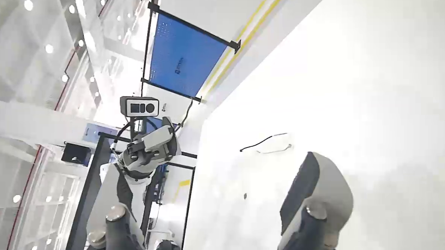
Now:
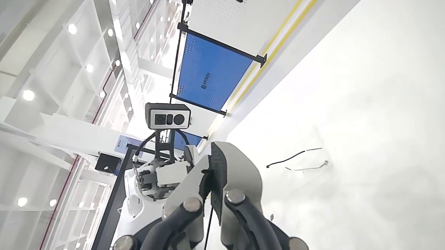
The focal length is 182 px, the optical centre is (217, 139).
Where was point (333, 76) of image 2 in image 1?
[298, 68]
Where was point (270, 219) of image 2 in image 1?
[244, 198]
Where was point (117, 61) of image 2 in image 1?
[80, 41]
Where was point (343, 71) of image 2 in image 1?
[306, 63]
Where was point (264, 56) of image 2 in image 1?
[238, 42]
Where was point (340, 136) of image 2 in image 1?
[302, 123]
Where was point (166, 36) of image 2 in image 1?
[135, 15]
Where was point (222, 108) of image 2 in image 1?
[196, 94]
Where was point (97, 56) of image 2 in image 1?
[58, 36]
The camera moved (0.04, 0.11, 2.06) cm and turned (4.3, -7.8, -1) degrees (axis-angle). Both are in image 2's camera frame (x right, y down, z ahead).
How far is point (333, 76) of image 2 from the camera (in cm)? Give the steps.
Match in image 1: (298, 68)
Lens distortion: too large to triangulate
Estimated depth ≈ 30.6 cm
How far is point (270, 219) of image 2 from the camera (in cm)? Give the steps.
Match in image 1: (244, 198)
Lens distortion: small
With the camera's turn undone = (244, 198) rotated by (-4.3, 7.8, 1) degrees = (270, 216)
Parallax in y = 216 − 219 = -3 px, too small to triangulate
Estimated depth ≈ 37.4 cm
